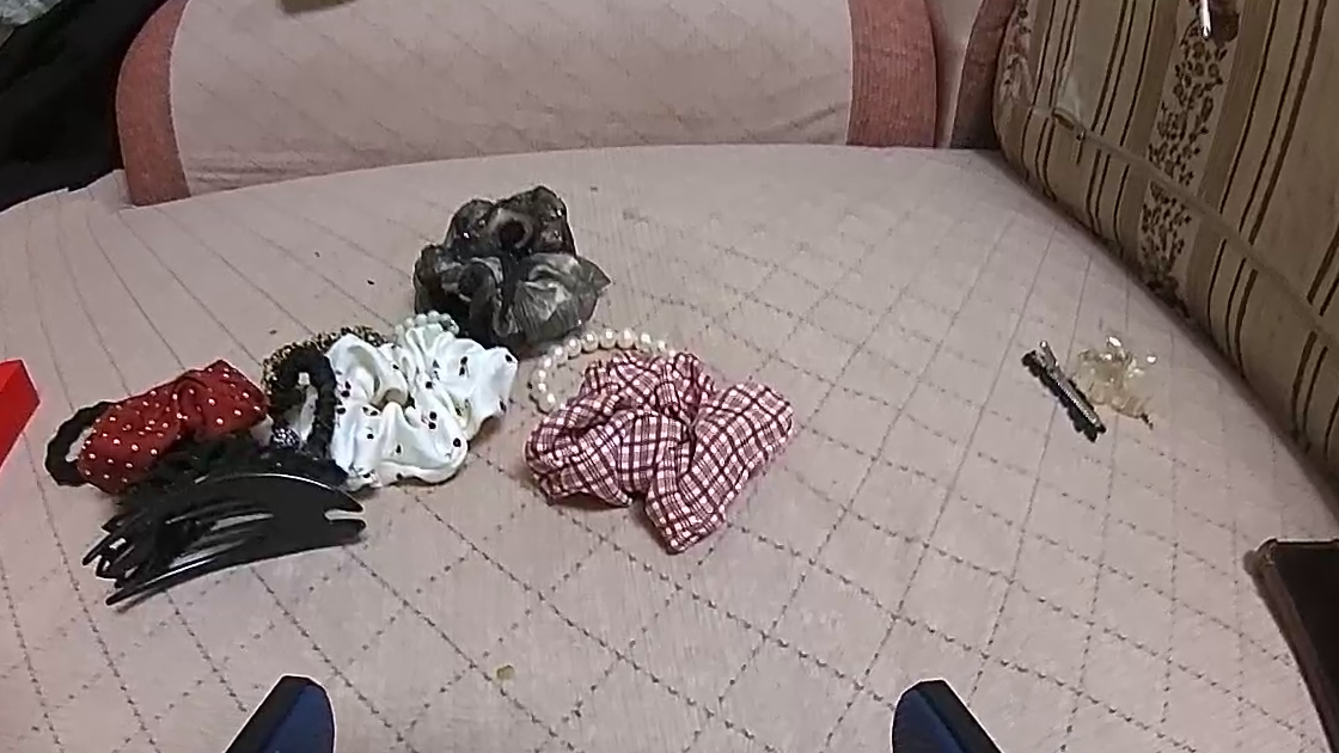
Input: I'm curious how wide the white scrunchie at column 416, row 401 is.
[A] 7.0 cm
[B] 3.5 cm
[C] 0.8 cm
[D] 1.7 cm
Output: [A] 7.0 cm
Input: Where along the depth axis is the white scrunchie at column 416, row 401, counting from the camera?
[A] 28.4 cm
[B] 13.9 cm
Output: [A] 28.4 cm
